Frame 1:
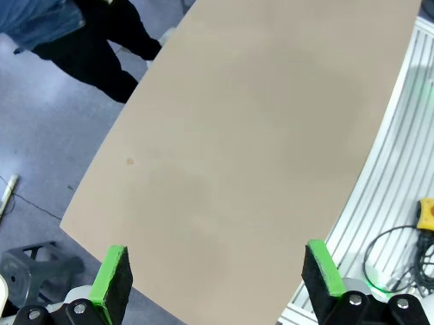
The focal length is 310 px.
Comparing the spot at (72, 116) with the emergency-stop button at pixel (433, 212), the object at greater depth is the spot at (72, 116).
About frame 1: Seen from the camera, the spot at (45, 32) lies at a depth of 78.4 centimetres.
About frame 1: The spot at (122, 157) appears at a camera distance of 77.4 centimetres.
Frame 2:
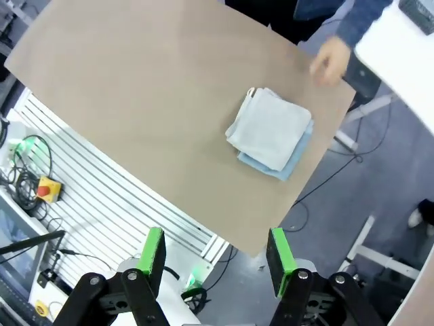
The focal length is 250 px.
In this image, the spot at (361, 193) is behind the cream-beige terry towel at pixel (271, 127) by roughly 90.4 centimetres.
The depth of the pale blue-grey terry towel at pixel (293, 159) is 62.6 centimetres.
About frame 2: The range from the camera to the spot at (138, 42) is 66.4 centimetres.
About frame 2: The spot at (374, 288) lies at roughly 147.0 centimetres from the camera.
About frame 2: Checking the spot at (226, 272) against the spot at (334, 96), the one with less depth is the spot at (334, 96).
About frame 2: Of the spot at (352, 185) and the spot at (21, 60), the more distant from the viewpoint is the spot at (352, 185).
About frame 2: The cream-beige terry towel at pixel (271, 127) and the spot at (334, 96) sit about 23.8 centimetres from each other.
